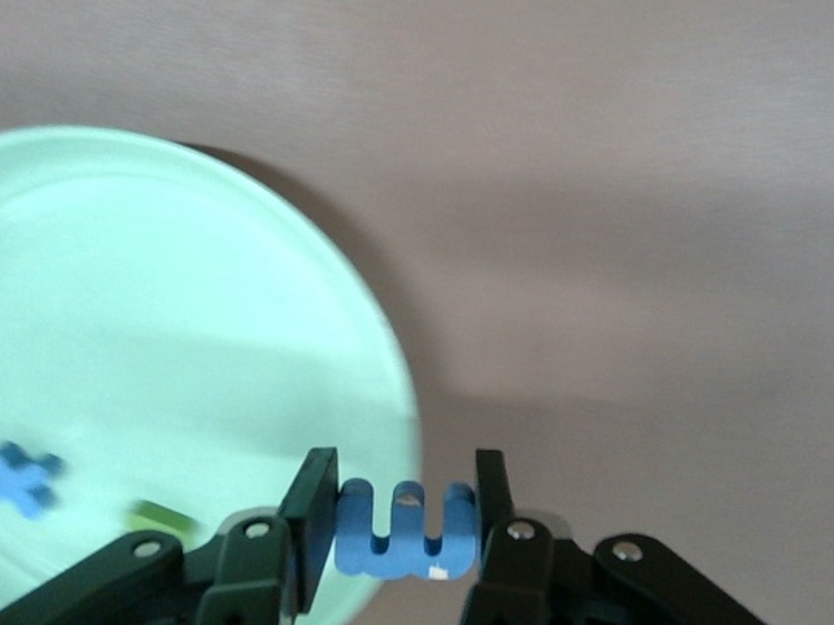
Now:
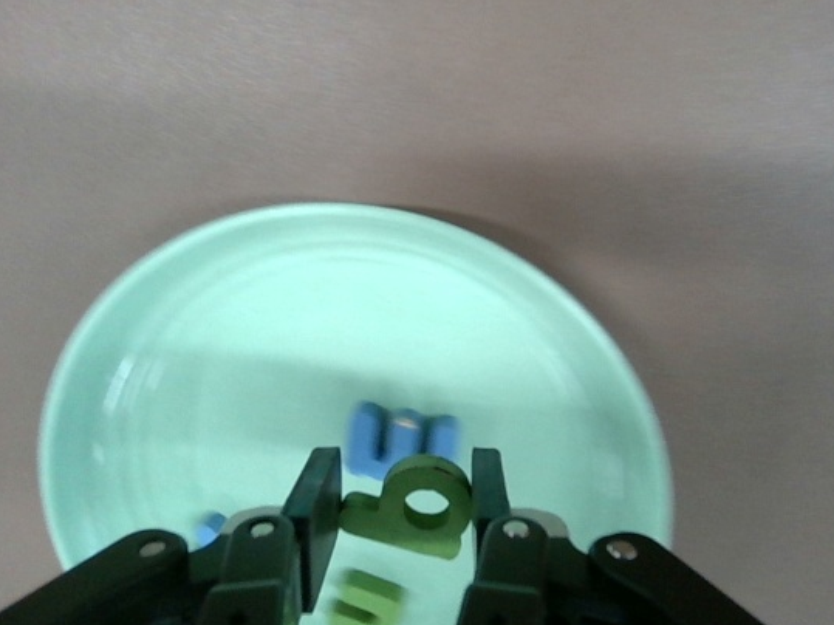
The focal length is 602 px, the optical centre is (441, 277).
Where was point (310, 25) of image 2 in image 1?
out of view
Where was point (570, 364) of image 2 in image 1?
[331, 299]
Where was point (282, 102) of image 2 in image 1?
[62, 34]
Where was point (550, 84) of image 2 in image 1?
[317, 31]
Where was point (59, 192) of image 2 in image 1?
out of view
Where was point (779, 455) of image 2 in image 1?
[542, 399]
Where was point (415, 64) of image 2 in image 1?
[190, 4]
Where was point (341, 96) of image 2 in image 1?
[119, 32]
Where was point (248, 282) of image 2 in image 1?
[27, 208]
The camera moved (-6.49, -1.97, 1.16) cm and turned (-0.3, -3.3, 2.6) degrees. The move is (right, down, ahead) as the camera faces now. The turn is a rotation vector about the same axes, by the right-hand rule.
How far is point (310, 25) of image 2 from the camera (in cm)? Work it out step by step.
Same point in image 1: out of view, so can't triangulate
Depth by eye ~ 18.1 cm
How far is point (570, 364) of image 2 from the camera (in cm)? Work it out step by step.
Same point in image 1: (331, 299)
Lens distortion: small
With the camera's turn undone = (331, 299) rotated by (0.3, 3.3, -2.6) degrees = (368, 300)
Shift in x = 368 - 570 = -202 px
Pixels from centre = 368 - 441 = -73 px
Depth = (focal length * move right - pixels from centre * move ahead) / shift = (602 * (-6.49) - (-73) * 1.16) / (-202) = (-3906.98 - (-84.68)) / (-202) = -3822.3 / (-202) = 18.9 cm
